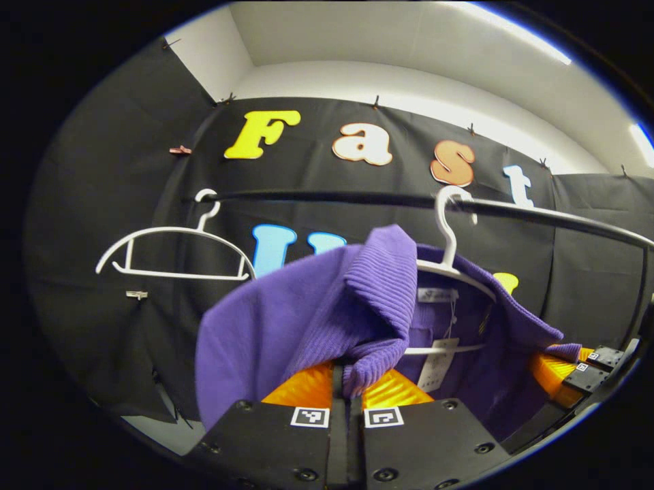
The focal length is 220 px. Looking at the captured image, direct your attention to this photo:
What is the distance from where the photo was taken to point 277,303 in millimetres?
151

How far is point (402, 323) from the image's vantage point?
0.375 feet

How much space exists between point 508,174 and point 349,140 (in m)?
0.723

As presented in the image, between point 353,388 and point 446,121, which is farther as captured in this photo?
point 446,121

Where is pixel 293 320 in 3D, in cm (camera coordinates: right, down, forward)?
(-2.5, 6.2, 15.0)

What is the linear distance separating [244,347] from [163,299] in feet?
2.760

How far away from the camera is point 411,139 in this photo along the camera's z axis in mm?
774

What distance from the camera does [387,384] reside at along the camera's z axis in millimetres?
88

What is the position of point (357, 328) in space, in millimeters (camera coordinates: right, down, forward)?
(17, 57, 122)

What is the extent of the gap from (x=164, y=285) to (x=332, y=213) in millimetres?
759

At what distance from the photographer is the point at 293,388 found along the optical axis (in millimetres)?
87

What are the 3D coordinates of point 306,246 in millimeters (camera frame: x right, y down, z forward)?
(-65, 6, 698)

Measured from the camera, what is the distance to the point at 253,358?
14.6cm

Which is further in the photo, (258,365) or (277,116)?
(277,116)

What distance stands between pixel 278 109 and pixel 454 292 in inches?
43.00

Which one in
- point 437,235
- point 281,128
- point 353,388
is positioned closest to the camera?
point 353,388

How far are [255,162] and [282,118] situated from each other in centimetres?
28.7

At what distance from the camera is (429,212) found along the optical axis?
0.700 m

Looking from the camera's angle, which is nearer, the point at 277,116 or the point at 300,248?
the point at 300,248

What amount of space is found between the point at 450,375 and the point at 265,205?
0.743 metres

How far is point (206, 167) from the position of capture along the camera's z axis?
80.4 centimetres

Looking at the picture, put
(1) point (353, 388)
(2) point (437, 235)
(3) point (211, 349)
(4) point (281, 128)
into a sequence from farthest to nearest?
(4) point (281, 128), (2) point (437, 235), (3) point (211, 349), (1) point (353, 388)

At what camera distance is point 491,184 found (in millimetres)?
688
